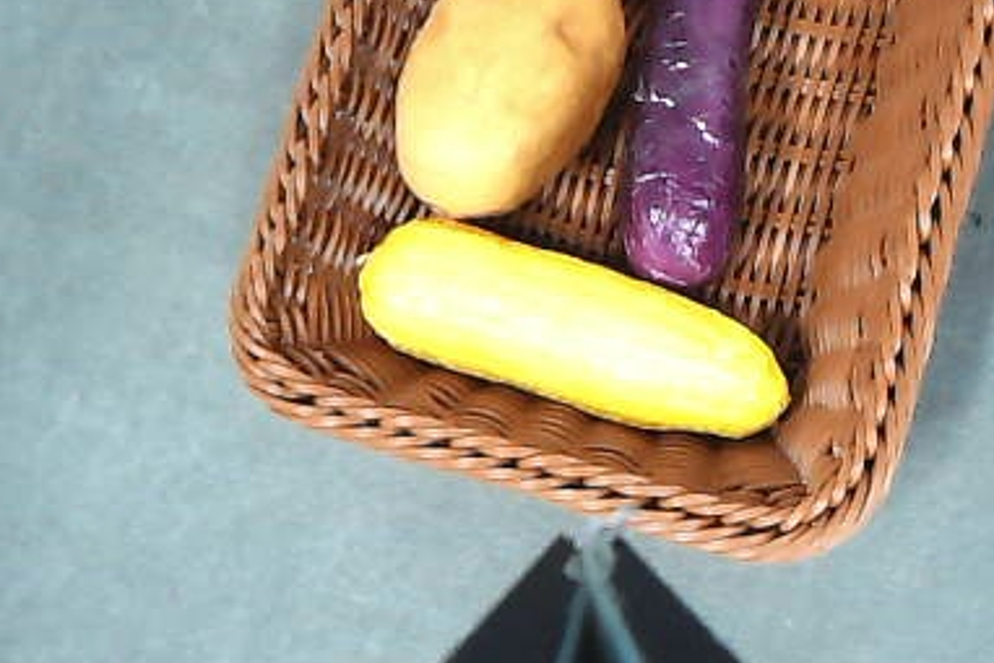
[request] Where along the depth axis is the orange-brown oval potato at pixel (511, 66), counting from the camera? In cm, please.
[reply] The camera is 32.7 cm from the orange-brown oval potato at pixel (511, 66).
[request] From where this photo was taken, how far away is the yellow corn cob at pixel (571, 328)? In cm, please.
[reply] It's about 33.2 cm away.
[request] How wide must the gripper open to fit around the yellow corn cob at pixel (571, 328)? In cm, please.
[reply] About 4.1 cm, judging by the image.
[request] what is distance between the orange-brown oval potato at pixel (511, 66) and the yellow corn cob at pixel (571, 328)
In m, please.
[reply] Around 0.075 m.
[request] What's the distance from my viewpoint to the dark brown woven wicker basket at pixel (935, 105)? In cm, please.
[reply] I'd say 32.3 cm.
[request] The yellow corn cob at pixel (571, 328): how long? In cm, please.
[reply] 13.1 cm, roughly.
